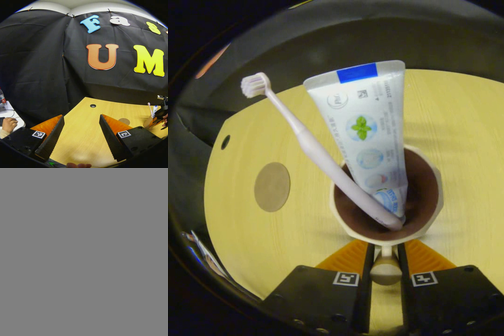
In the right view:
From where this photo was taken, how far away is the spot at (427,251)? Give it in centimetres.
Roughly 8.3 cm

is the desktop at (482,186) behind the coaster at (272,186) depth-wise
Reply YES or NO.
NO

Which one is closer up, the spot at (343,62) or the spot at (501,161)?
The spot at (501,161)

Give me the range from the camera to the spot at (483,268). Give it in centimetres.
Roughly 8.4 cm

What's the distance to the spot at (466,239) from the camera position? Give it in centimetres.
Roughly 11.9 cm

